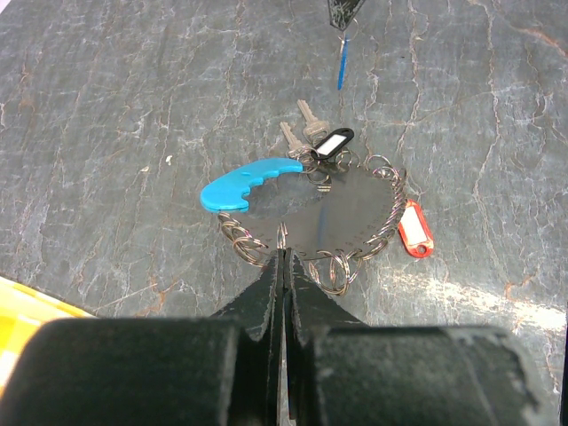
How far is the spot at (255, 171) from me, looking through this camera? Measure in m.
0.261 m

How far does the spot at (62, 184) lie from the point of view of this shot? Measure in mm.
349 mm

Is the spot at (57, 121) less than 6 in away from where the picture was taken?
no

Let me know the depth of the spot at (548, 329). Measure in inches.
9.4 in

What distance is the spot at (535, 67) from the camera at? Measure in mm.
314 mm

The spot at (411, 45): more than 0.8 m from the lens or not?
no

